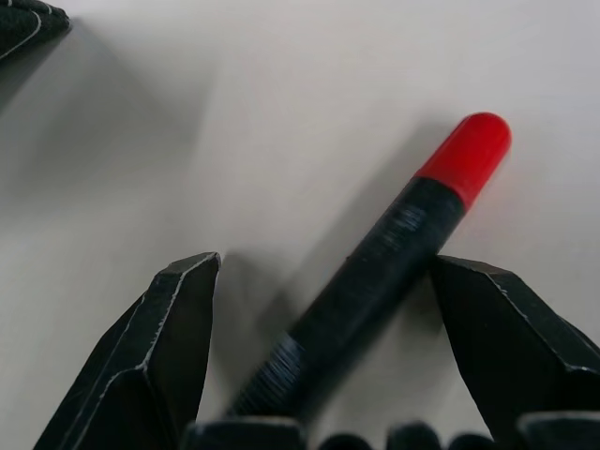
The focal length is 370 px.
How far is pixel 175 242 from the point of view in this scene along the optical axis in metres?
0.118

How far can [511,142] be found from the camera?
120 mm

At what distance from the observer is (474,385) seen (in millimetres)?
77

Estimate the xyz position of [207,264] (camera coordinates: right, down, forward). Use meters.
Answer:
(-0.022, 0.010, 0.091)

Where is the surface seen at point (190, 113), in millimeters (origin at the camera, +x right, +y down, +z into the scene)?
(-39, -42, 138)

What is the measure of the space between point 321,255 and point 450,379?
4.7 cm

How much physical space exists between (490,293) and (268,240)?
6.4cm

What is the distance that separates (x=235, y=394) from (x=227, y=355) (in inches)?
0.39

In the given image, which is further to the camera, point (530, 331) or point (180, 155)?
point (180, 155)

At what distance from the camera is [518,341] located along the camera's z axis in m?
0.064

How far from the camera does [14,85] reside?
0.158 m

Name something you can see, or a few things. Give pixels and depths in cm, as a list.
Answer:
- red marker (395,248): 8.8 cm

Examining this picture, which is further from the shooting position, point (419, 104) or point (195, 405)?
point (419, 104)

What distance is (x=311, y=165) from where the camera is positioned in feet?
0.406

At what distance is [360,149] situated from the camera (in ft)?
0.407

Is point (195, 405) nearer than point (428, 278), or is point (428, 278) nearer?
point (195, 405)

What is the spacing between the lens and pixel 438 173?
0.331ft

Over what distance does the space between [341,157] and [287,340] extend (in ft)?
0.216
